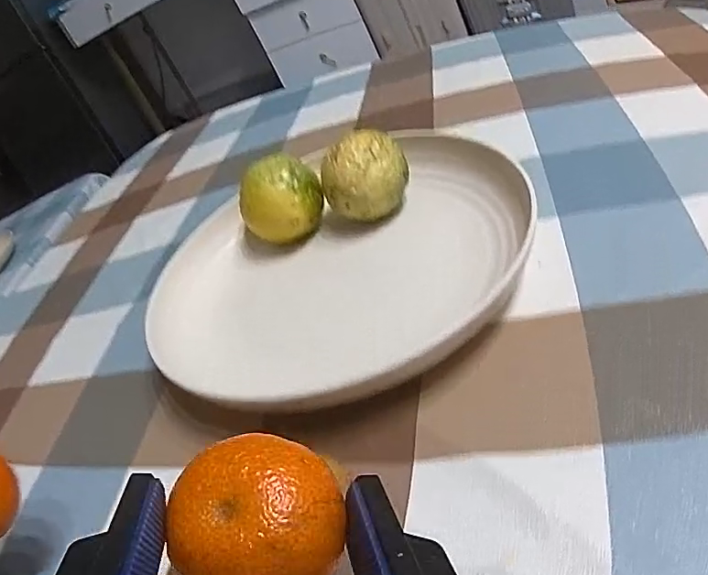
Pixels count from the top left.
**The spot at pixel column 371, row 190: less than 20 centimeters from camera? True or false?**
False.

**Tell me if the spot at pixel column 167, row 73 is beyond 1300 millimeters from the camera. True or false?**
True.

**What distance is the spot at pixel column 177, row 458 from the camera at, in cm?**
Roughly 23.0 centimeters.

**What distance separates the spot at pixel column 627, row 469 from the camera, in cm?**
Roughly 16.1 centimeters.

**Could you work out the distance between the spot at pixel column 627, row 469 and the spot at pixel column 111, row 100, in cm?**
Roughly 240.7 centimeters.

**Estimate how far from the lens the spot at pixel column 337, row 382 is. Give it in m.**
Roughly 0.199 meters.

